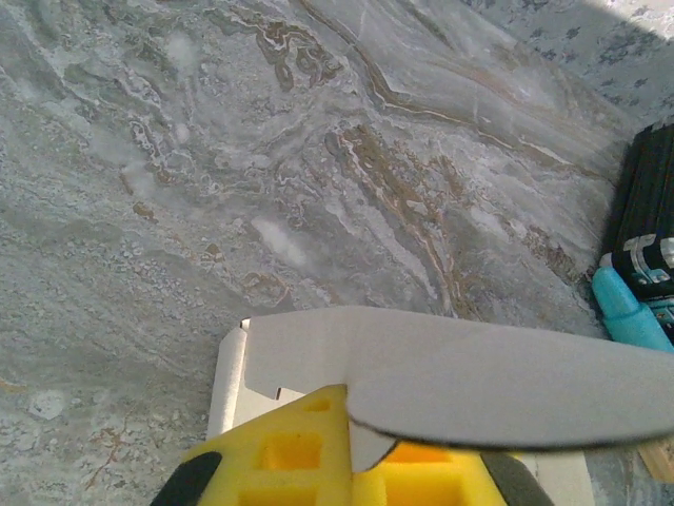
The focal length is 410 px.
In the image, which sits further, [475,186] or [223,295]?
[475,186]

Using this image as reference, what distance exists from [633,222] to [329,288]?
0.272 metres

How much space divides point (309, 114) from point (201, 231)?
9.7 centimetres

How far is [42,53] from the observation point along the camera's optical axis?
0.587 feet

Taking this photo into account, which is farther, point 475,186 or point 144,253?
point 475,186

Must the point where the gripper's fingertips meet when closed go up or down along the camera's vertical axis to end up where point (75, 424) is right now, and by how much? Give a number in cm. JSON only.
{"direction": "down", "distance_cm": 2.8}

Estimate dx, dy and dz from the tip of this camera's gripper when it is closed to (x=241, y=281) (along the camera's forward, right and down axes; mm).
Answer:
(102, -49, -22)

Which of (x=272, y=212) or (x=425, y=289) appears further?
(x=425, y=289)

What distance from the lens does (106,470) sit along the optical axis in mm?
152

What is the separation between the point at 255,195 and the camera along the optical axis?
0.210 m

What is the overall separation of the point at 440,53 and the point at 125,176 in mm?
248

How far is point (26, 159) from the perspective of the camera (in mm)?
166

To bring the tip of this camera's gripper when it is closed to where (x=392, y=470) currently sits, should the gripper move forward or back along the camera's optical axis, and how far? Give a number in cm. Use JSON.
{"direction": "back", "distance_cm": 3.5}

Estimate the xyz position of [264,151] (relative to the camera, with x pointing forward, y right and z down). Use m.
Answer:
(0.219, -0.041, -0.054)

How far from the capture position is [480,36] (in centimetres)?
34.9

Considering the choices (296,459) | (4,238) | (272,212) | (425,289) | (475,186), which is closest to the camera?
(296,459)

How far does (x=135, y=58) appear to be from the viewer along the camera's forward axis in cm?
19.8

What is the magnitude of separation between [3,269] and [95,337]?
1.61 inches

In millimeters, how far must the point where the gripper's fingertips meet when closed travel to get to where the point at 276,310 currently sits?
112

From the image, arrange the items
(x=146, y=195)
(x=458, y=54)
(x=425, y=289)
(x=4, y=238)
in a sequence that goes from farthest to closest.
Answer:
(x=458, y=54)
(x=425, y=289)
(x=146, y=195)
(x=4, y=238)

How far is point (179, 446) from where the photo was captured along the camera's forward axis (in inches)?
6.50

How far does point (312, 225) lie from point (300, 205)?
1.2cm

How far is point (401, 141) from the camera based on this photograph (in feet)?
0.885

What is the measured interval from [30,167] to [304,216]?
0.121m

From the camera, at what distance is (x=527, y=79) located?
0.366m

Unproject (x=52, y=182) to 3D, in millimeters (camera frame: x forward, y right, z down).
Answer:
(168, -119, -29)

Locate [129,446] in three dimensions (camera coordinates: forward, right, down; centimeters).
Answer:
(15.7, -8.2, 7.4)
